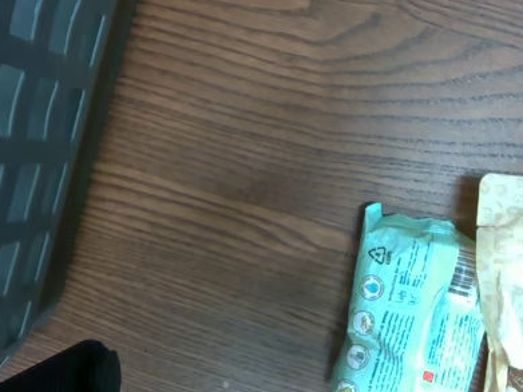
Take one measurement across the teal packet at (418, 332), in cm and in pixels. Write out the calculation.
Actual span ≈ 7.0 cm
Endpoints: (349, 319), (479, 344)
Apparent span = √((479 − 349)² + (344 − 319)²) = 132 px
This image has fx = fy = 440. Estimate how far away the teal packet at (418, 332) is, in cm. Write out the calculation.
Depth = focal length × actual span ÷ apparent span = 440 × 7.0 ÷ 132 = 23.3 cm
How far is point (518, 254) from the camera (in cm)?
20.5
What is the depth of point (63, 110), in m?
0.193
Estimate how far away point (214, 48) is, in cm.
24.7
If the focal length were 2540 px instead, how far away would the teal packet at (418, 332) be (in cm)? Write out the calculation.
Depth = focal length × actual span ÷ apparent span = 2540 × 7.0 ÷ 132 = 134.7 cm
